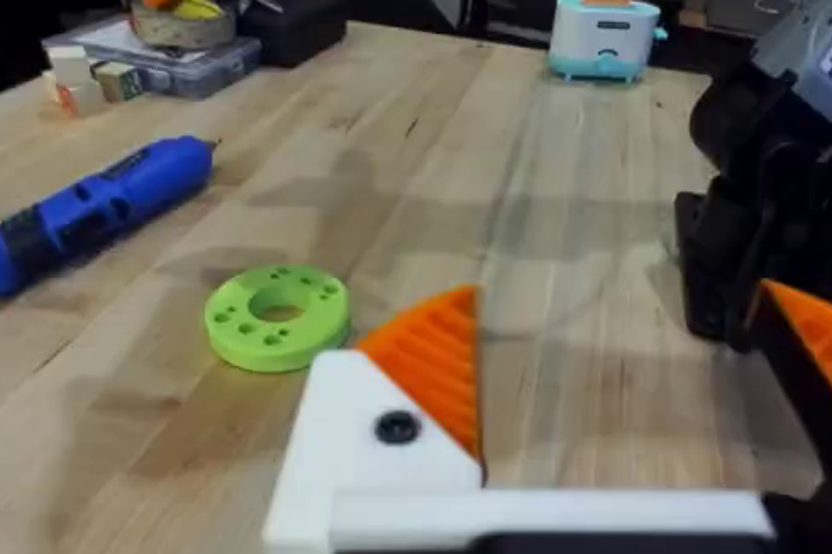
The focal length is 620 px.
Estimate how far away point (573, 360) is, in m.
0.400
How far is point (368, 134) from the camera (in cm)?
63.9
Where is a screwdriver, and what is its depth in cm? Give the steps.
Position in the image: (80, 216)
Edge pixels: (71, 186), (103, 245)
Size in pixels = sqrt((103 - 71)^2 + (245 - 186)^2) = 67 px
True size: about 4.6 cm
Depth = focal length * true size / size in pixels = 620 * 4.6 / 67 = 42.6 cm
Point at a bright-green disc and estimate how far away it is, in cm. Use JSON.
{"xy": [275, 315], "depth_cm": 40.5}
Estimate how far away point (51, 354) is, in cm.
36.5
